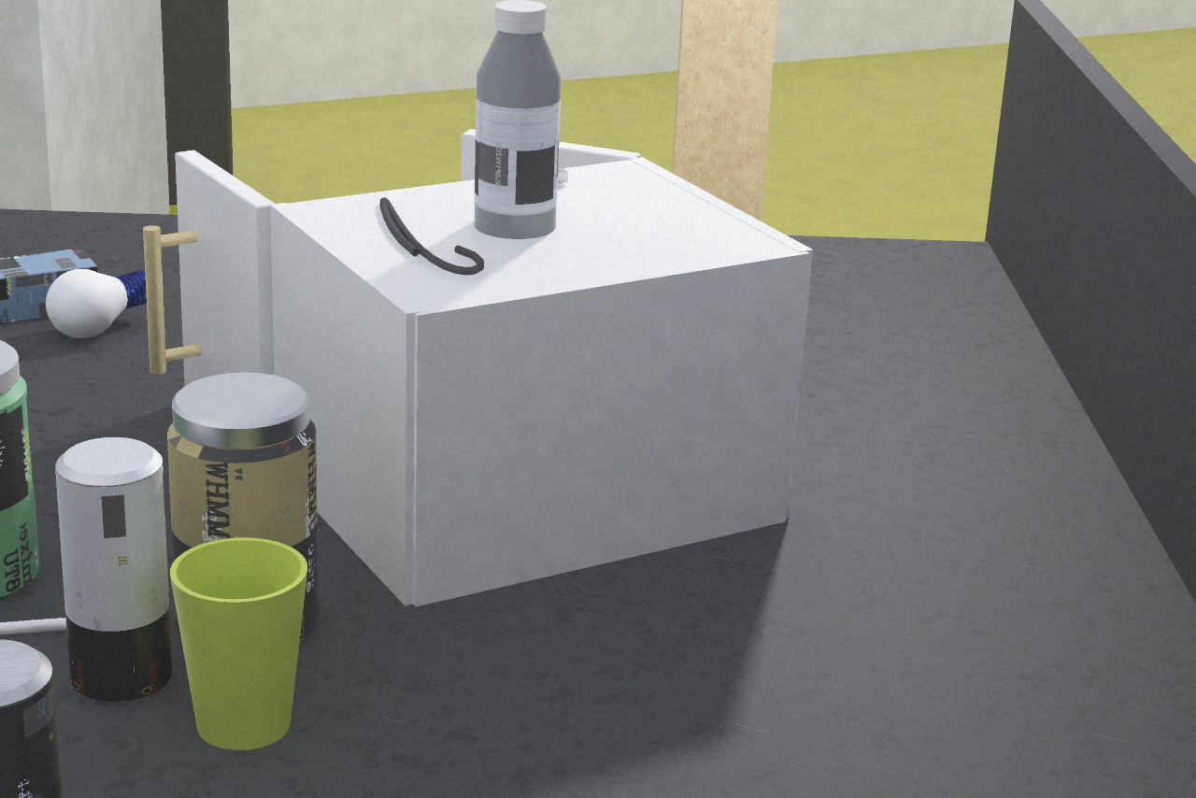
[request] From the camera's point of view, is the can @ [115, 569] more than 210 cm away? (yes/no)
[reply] no
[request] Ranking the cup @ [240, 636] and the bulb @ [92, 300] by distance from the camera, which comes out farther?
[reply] bulb
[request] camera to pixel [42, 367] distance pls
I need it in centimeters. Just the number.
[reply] 149
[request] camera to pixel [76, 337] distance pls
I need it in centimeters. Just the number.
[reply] 154
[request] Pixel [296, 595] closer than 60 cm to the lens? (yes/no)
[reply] no
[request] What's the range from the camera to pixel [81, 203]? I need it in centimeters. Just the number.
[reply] 261
